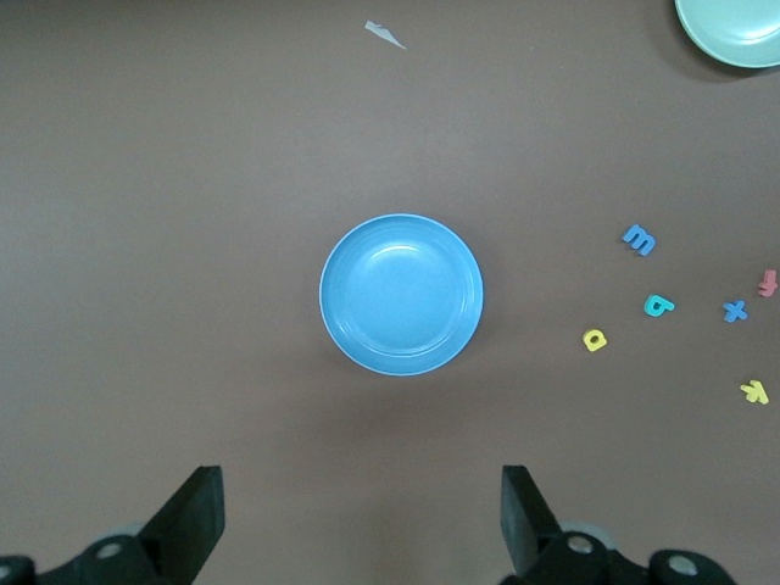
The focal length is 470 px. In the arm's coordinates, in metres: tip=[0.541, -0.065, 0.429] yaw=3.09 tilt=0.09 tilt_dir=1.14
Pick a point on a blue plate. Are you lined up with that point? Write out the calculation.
Blue plate: pixel (401, 294)
Going straight down, the gripper lands at: (397, 288)
Offset right in the picture ≈ 0.005 m
Offset up in the picture ≈ -0.008 m
Picture right, in the arm's axes = (cos(yaw), sin(yaw)) = (cos(3.09), sin(3.09)) = (-0.999, 0.052)
Picture up, in the arm's axes = (-sin(yaw), cos(yaw)) = (-0.052, -0.999)
Move = offset right × picture right + offset up × picture up = 0.005 × (-0.999, 0.052) + (-0.008) × (-0.052, -0.999) = (-0.005, 0.008) m
Goal = tip + move = (0.541, -0.065) + (-0.005, 0.008) = (0.536, -0.057) m
Distance to move = √((-0.005)² + 0.008²) = 0.009 m
Lined up (within 0.02 m)? 0.009 < 0.02, so yes
